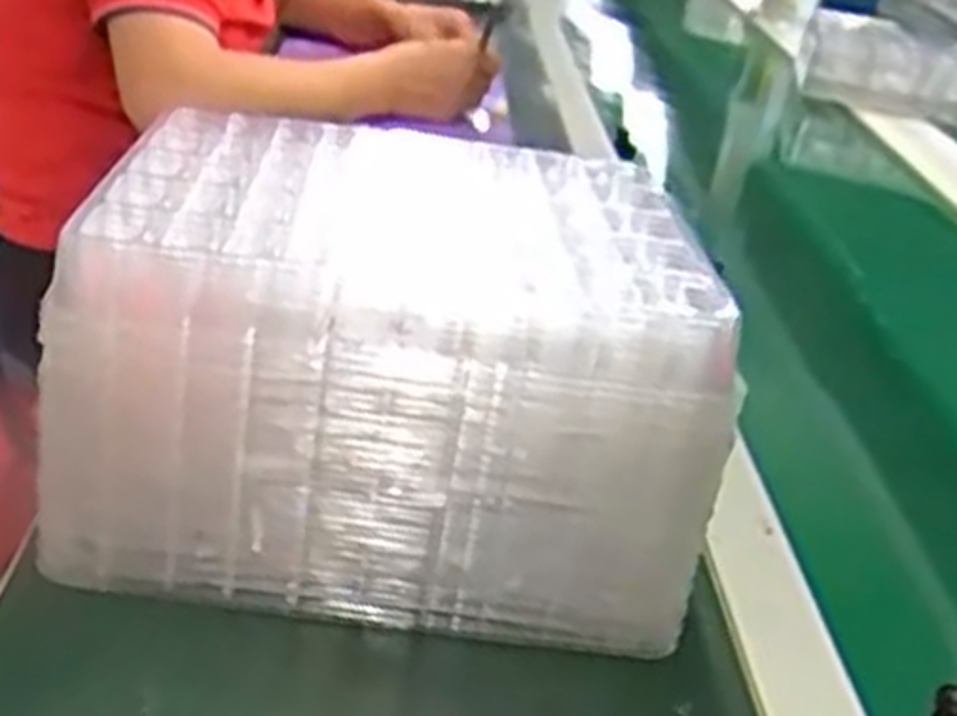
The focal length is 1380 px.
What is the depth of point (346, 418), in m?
0.560
